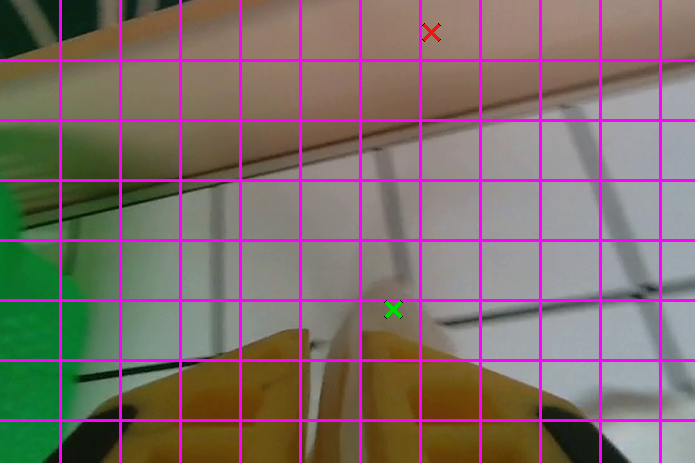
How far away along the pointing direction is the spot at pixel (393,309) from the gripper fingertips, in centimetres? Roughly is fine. 11 cm
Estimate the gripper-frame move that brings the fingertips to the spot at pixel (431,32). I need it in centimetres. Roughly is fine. right: 4 cm, then up: 3 cm, then forward: 16 cm
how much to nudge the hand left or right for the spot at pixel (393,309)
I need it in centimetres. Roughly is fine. right: 3 cm
